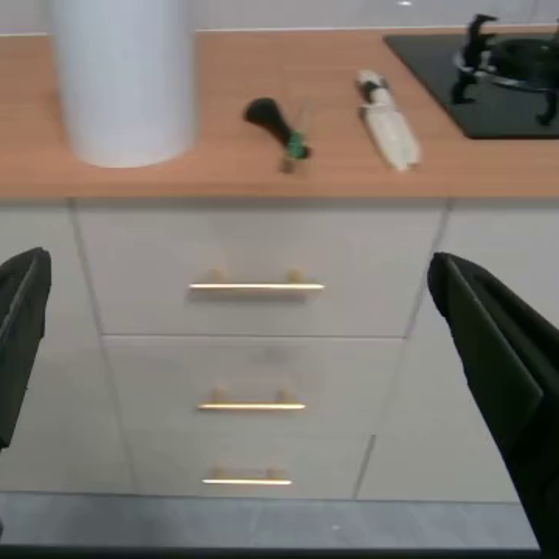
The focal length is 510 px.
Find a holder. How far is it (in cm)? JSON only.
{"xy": [121, 78], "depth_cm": 47.3}
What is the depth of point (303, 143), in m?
0.541
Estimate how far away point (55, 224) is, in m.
0.570
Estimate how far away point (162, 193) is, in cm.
52.1
